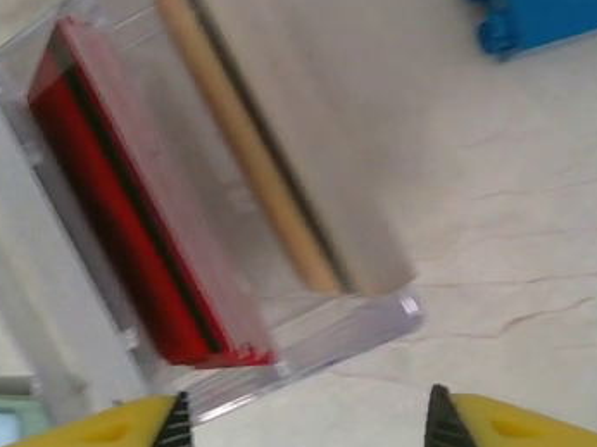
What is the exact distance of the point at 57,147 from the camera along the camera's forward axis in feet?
0.55

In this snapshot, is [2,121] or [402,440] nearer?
[2,121]

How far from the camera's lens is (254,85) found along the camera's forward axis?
127mm

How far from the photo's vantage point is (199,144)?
209 mm

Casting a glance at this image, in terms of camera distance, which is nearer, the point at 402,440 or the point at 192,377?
the point at 192,377

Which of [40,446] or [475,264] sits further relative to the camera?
[475,264]

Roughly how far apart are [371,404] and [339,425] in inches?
0.49

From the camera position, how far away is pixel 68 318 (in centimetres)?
16.4

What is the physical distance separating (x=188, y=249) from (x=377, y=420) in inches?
3.76

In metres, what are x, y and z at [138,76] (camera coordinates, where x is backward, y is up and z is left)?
(-0.210, 0.046, 0.050)

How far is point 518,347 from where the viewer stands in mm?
207

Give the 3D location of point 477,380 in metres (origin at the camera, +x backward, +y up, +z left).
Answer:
(-0.210, -0.048, -0.054)

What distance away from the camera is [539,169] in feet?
0.66

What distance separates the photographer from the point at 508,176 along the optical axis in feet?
0.66

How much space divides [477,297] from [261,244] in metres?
0.07

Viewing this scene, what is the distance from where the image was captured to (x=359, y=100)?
204 mm

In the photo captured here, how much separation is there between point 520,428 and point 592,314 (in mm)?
138

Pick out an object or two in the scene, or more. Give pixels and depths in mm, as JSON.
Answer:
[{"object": "credit cards", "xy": [125, 225], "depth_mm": 163}]
